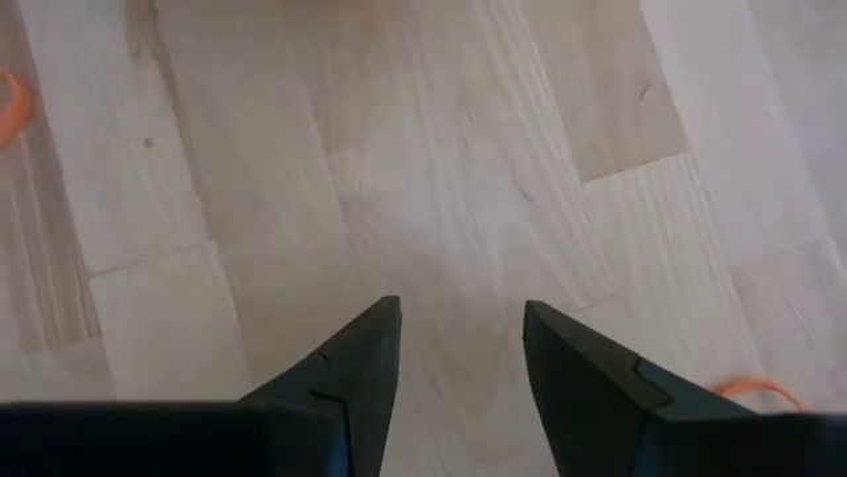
Measured at the fingertips, my distance to the orange strip at 16,114 is 179 mm.
